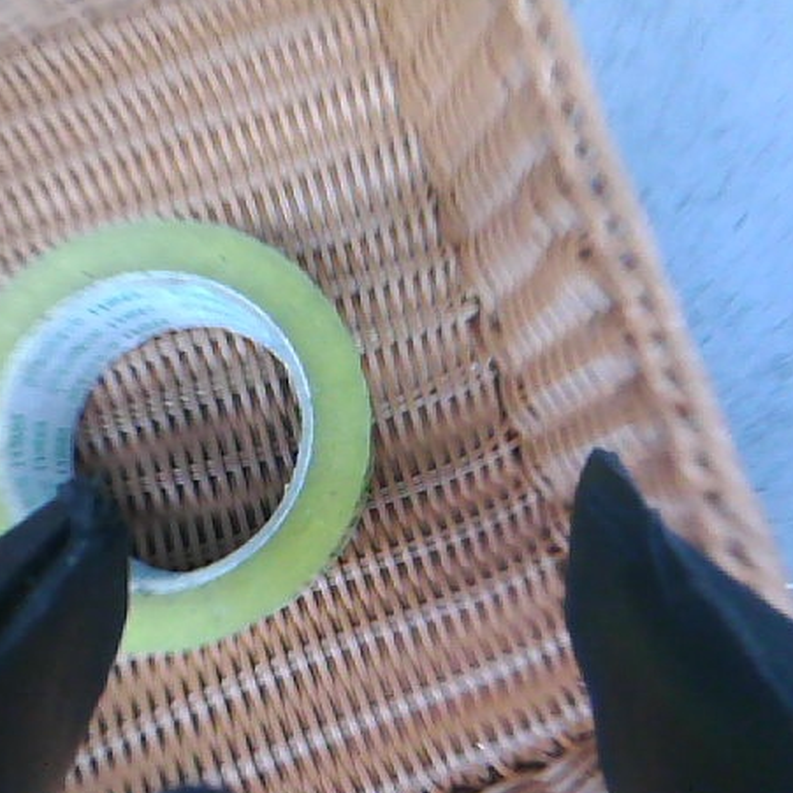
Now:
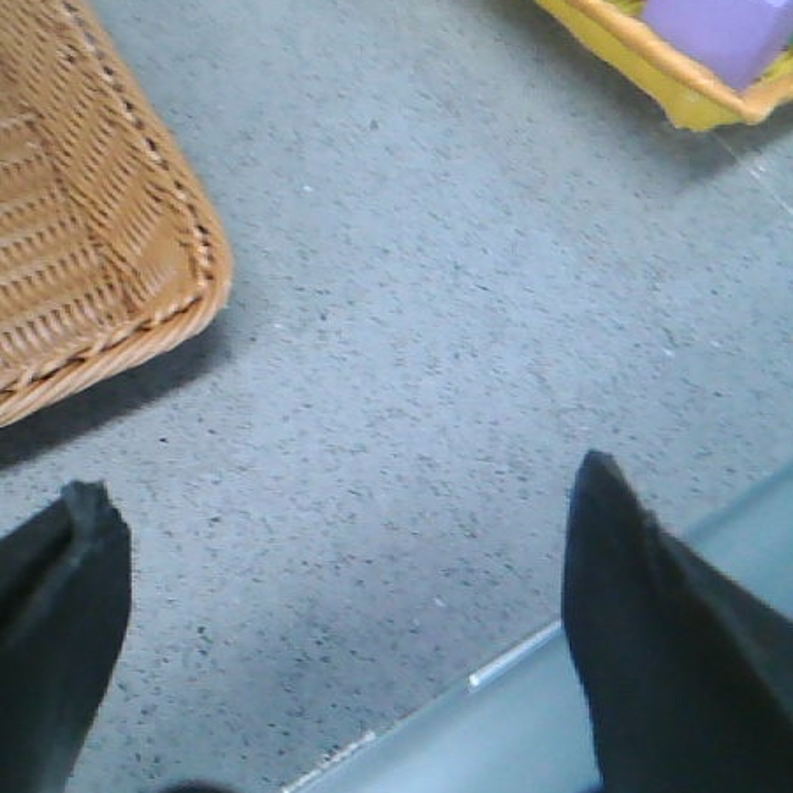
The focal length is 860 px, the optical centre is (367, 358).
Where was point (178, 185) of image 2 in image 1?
hidden
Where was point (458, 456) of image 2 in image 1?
out of view
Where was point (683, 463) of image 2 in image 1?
out of view
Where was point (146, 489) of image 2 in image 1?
out of view
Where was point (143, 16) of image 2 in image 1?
[632, 113]
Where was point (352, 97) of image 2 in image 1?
out of view
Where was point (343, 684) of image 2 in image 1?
out of view
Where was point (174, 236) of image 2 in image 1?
hidden
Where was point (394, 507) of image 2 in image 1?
out of view
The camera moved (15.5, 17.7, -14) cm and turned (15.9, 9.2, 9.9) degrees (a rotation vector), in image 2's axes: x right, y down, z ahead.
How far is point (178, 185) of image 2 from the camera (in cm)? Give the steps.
In image 1: hidden, so can't triangulate
Estimated depth ≈ 33.4 cm
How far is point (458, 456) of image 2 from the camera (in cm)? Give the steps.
In image 1: out of view, so can't triangulate
Estimated depth ≈ 35.9 cm
